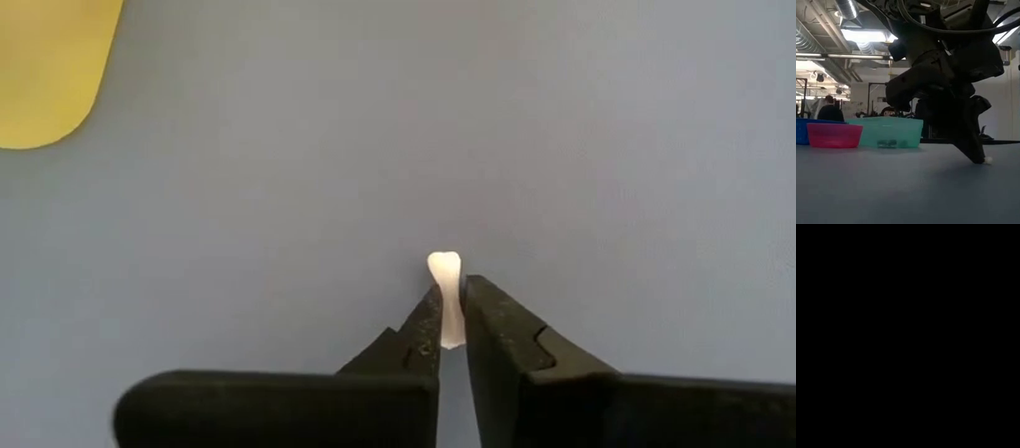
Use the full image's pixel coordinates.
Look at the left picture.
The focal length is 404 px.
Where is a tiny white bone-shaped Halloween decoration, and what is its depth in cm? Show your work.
Position in the image: (444, 266)
Edges: (443, 251), (449, 348)
Span in pixels = √((449 − 443)² + (348 − 251)²) = 97 px
True span ≈ 2.5 cm
Distance from the camera = focal length × true span / span in pixels = 404 × 2.5 / 97 = 10.4 cm
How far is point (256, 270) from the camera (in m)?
0.11
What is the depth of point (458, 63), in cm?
11.8
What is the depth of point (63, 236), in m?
0.11
